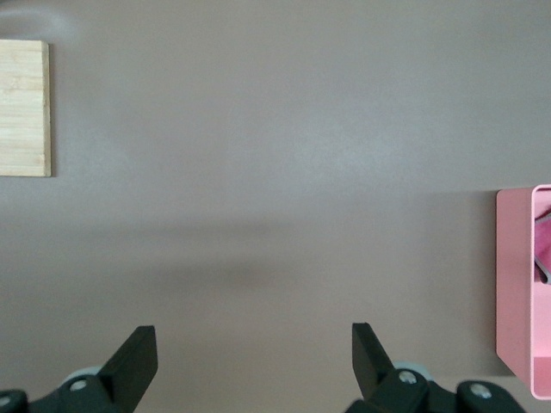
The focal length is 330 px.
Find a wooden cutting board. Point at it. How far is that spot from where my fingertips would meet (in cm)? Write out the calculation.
Where the fingertips would meet: at (255, 329), depth: about 16.4 cm
Wooden cutting board: at (23, 58), depth: about 59.0 cm
Ahead = object depth - fingertip depth = 59.0 - 16.4 = 42.6 cm
Right of the fingertips: about -44.3 cm
Down from the fingertips: about -32.8 cm
Distance = sqrt(ahead^2 + right^2 + down^2) = sqrt(42.6^2 + (-44.3)^2 + (-32.8)^2) = 69.7 cm
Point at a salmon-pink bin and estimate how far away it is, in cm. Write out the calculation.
Pixel: (523, 297)
Edge pixels: (523, 188), (523, 380)
Span in the image = 380 - 188 = 192 px
Actual span: about 29.9 cm
Depth = focal length * actual span / span in the image = 330 * 29.9 / 192 = 51.4 cm
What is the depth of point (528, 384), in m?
0.502
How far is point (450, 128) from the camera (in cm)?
57.1
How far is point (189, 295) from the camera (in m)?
0.617
